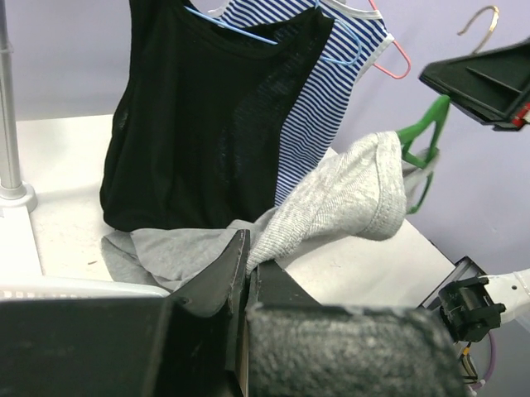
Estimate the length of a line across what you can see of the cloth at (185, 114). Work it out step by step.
Real span ≈ 24.5 cm
Opposite edges: (119, 104), (280, 129)
Span in the image = √((280 − 119)² + (129 − 104)²) = 163 px
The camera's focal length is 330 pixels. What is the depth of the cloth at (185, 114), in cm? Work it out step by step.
Distance from the camera = focal length × real span / span in the image = 330 × 24.5 / 163 = 49.6 cm
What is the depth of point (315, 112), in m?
0.639
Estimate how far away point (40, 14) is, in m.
0.558
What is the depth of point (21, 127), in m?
0.610
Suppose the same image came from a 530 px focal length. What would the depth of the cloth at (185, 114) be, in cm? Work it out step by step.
Distance from the camera = focal length × real span / span in the image = 530 × 24.5 / 163 = 79.7 cm
